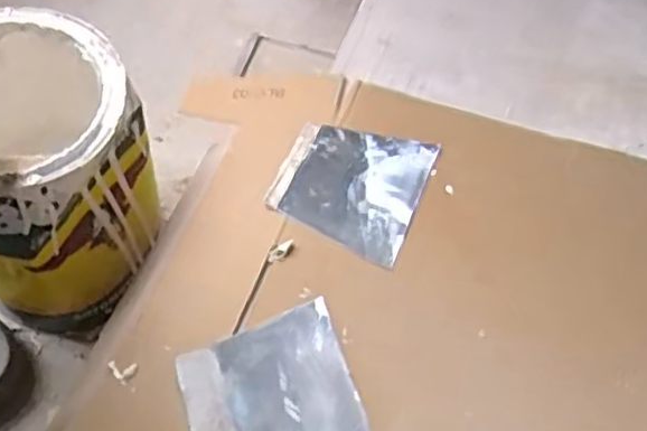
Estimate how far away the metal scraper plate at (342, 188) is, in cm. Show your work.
Edge pixels: (287, 156), (416, 209)
Actual size ~ 10.1 cm
Apparent size = sqrt((416 - 287)**2 + (209 - 156)**2) = 139 px
Focal length ~ 730 px
Distance from the camera = focal length * actual size / apparent size = 730 * 10.1 / 139 = 53.0 cm
